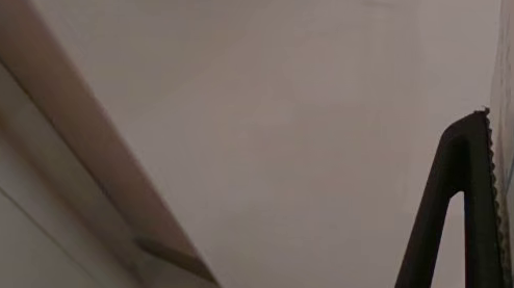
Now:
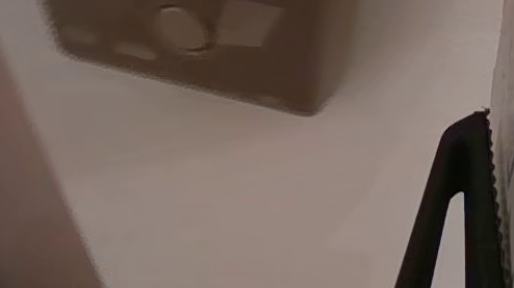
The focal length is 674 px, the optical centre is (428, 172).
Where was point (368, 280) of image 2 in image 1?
[294, 129]
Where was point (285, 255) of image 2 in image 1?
[230, 110]
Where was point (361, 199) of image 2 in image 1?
[253, 49]
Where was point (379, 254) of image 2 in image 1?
[289, 102]
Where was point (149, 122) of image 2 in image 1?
out of view
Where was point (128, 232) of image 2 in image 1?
[126, 100]
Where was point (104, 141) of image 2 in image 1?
[83, 20]
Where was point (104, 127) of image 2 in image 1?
[78, 7]
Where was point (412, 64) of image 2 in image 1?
out of view
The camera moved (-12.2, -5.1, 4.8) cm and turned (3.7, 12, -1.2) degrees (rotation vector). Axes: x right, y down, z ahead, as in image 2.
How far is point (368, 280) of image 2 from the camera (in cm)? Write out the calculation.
Same point in image 1: (294, 129)
Lens distortion: small
With the camera's turn undone = (294, 129) rotated by (-3.7, -12, 1.2) degrees = (140, 167)
Disparity in x = 140 - 368 = -228 px
Pixels from centre = 140 - 428 = -288 px
Depth = (focal length * move right - pixels from centre * move ahead) / disparity = (674 * (-12.2) - (-288) * 4.8) / (-228) = (-8222.8 - (-1382.4)) / (-228) = -6840.4 / (-228) = 30.0 cm
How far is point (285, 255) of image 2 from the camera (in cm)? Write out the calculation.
Same point in image 1: (230, 110)
Lens distortion: small
With the camera's turn undone = (230, 110) rotated by (-3.7, -12, 1.2) degrees = (66, 144)
Disparity in x = 66 - 285 = -219 px
Pixels from centre = 66 - 428 = -362 px
Depth = (focal length * move right - pixels from centre * move ahead) / disparity = (674 * (-12.2) - (-362) * 4.8) / (-219) = (-8222.8 - (-1737.6)) / (-219) = -6485.2 / (-219) = 29.6 cm
